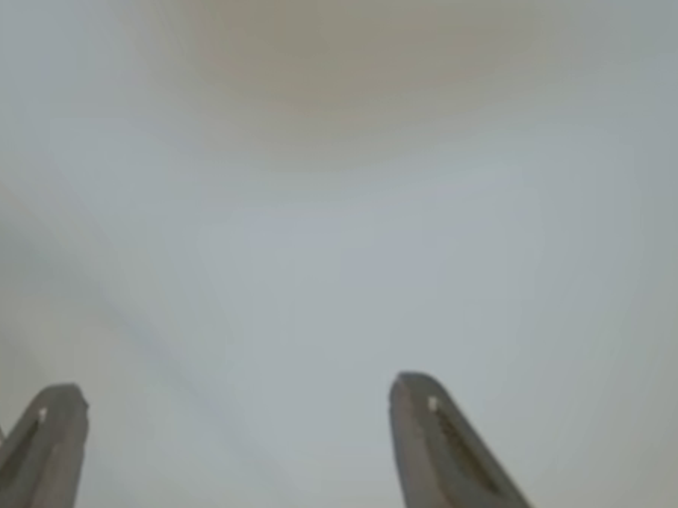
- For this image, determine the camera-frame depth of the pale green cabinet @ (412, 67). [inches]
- The pale green cabinet @ (412, 67) has a depth from the camera of 9.1 inches.
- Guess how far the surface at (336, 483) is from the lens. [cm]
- From the viewpoint of this photo, the surface at (336, 483) is 36.3 centimeters away.
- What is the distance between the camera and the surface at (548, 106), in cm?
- The camera sees the surface at (548, 106) at a depth of 24.6 centimeters.
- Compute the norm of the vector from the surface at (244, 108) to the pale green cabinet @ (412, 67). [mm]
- The real-world distance between the surface at (244, 108) and the pale green cabinet @ (412, 67) is approximately 52 millimeters.
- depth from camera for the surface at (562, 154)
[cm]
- In camera coordinates, the surface at (562, 154) has a depth of 25.8 centimeters.
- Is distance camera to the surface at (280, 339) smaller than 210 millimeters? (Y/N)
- N
